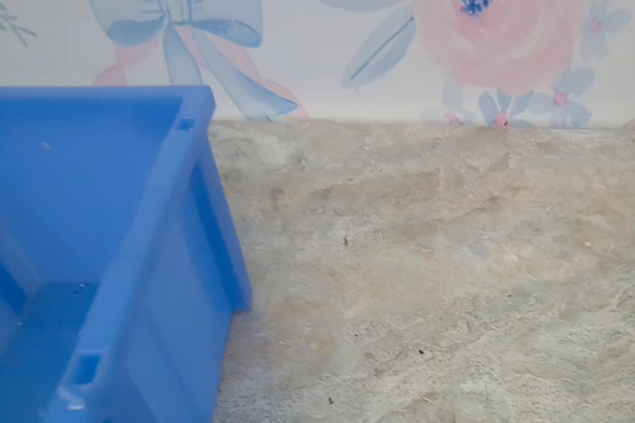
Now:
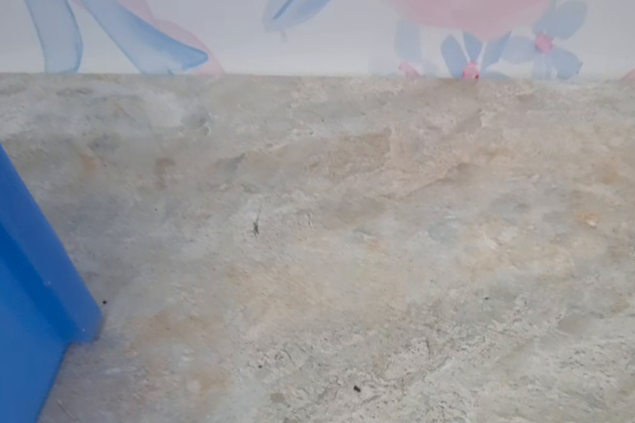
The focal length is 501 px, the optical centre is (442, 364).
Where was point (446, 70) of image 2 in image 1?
[482, 118]
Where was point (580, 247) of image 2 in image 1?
[579, 261]
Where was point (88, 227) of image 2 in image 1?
hidden
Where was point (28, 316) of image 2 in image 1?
[217, 296]
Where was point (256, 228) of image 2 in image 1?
[346, 242]
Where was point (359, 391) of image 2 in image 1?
[422, 353]
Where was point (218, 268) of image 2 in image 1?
[322, 269]
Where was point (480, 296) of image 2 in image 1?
[505, 294]
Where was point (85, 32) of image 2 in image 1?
[209, 87]
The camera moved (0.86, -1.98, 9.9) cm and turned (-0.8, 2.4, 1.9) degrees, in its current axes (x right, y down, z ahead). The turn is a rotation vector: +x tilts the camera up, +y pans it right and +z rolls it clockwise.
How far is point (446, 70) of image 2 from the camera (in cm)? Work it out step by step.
Match in image 1: (482, 118)
Lens distortion: small, but non-square pixels can throw off triangulation
Depth by eye ≈ 39.0 cm
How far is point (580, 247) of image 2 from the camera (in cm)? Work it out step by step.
Match in image 1: (579, 261)
Lens distortion: small, but non-square pixels can throw off triangulation
Depth by eye ≈ 25.5 cm
